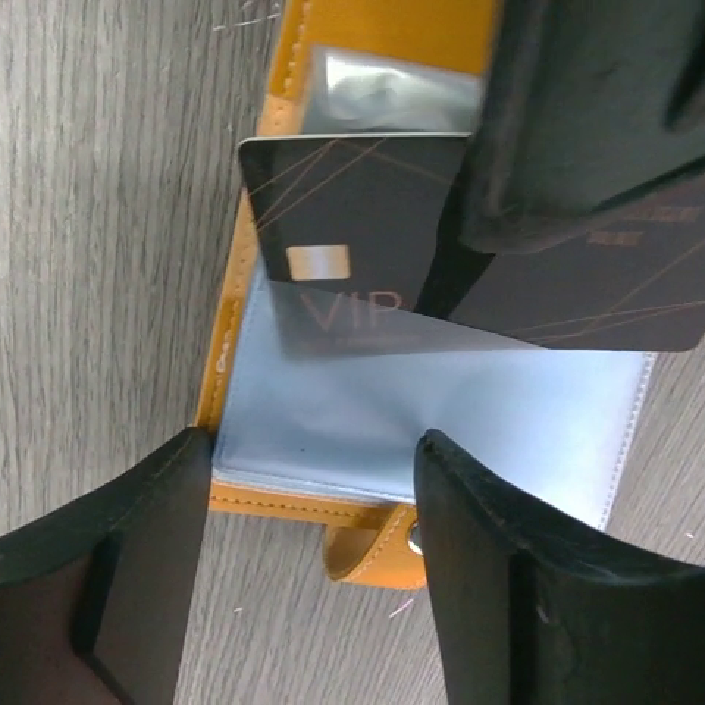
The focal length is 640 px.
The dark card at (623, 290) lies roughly 0.074 m from the fingertips.
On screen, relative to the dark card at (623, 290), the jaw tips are lower.
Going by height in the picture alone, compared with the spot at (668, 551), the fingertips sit higher.
